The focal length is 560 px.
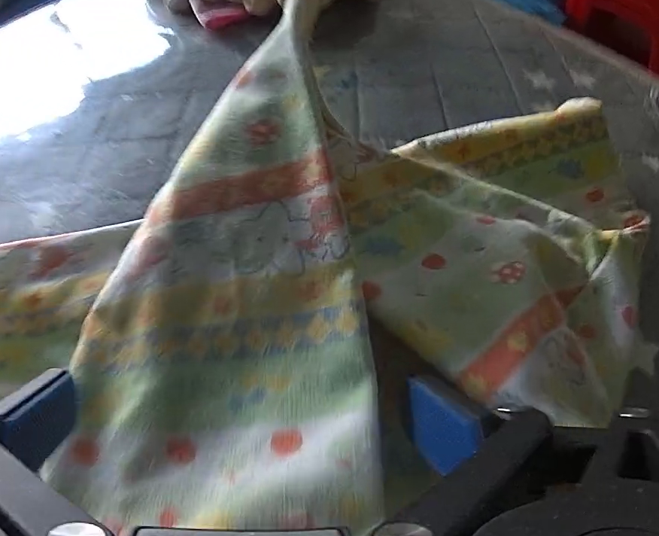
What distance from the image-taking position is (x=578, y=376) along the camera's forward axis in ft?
0.56

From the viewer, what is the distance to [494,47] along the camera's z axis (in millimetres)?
385

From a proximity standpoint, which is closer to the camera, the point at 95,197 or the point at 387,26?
the point at 95,197

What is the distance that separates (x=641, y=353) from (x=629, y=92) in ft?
0.73

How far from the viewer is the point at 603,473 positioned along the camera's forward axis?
7.2 centimetres

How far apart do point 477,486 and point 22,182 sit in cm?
31.9

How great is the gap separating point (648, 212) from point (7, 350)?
1.079 ft

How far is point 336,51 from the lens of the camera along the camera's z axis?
1.247 feet

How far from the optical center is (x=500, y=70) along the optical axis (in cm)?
36.2

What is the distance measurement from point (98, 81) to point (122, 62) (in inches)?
1.18

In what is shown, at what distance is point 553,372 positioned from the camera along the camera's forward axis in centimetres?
16.5

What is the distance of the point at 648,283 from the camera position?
0.24 meters

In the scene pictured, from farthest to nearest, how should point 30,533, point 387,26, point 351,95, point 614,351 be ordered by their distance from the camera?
point 387,26 → point 351,95 → point 614,351 → point 30,533

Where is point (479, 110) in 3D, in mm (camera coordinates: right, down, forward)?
(96, -96, 331)

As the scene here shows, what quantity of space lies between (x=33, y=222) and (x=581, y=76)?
376 mm

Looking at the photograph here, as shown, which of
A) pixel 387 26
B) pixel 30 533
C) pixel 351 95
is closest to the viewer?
pixel 30 533

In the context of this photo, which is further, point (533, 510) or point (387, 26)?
point (387, 26)

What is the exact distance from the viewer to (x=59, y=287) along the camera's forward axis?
22.8 centimetres

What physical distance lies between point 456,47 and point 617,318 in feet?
0.84

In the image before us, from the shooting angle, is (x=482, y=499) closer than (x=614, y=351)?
Yes

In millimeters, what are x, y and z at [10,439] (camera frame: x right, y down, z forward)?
(-67, 38, 102)

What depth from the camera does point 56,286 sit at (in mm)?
228

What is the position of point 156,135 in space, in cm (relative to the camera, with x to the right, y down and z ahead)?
(-10.5, -8.1, 32.4)
